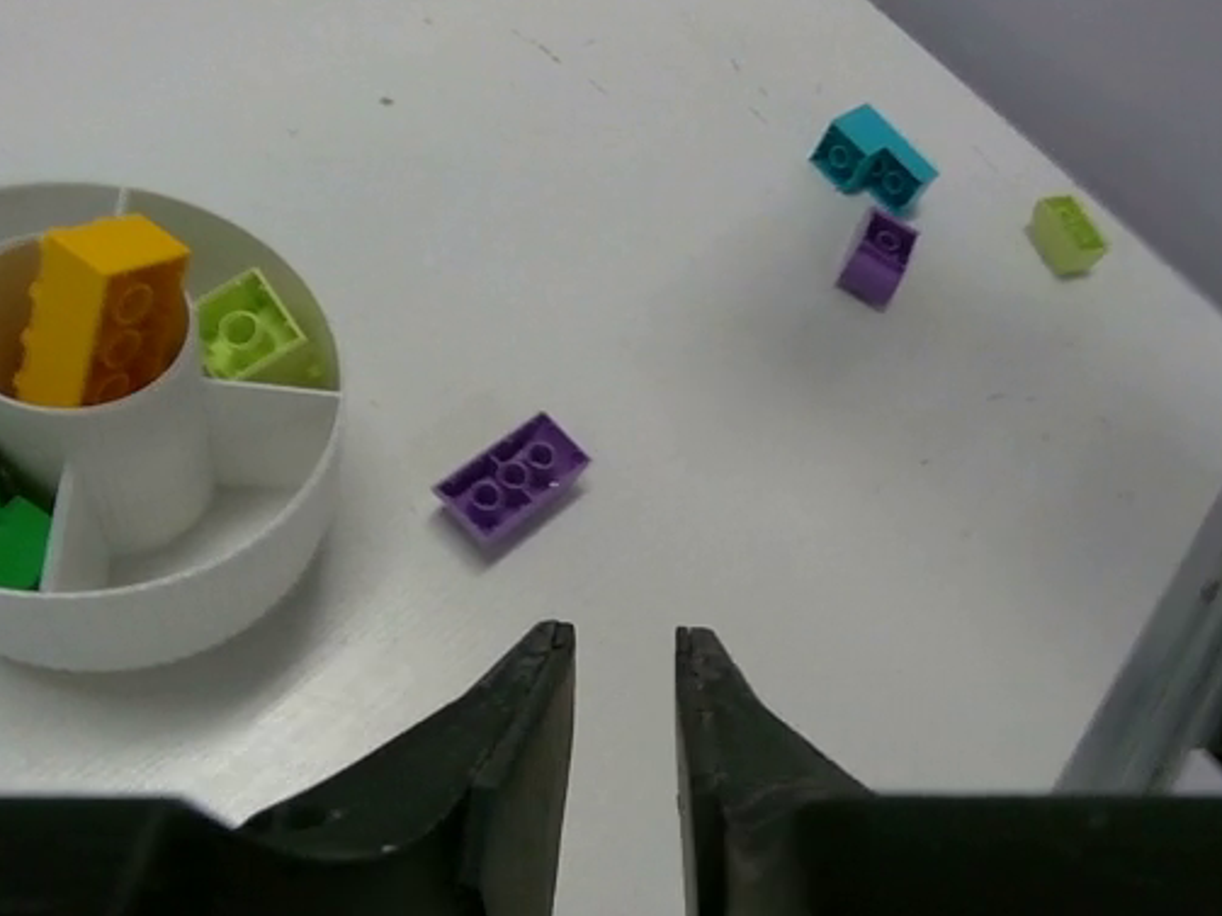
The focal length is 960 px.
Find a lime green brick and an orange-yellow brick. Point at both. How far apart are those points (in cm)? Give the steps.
Lime green brick: at (258, 329), depth ~ 31.3 cm
Orange-yellow brick: at (100, 304), depth ~ 25.3 cm
Gap across the image ~ 1.9 cm
Depth gap = 31.3 - 25.3 = 6.0 cm
Straight-line distance = sqrt(gap across the image**2 + depth gap**2) = sqrt(1.9**2 + 6.0**2) = 6.3 cm
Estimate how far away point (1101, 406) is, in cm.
58.2
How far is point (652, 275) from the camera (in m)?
0.51
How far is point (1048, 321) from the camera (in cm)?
60.1
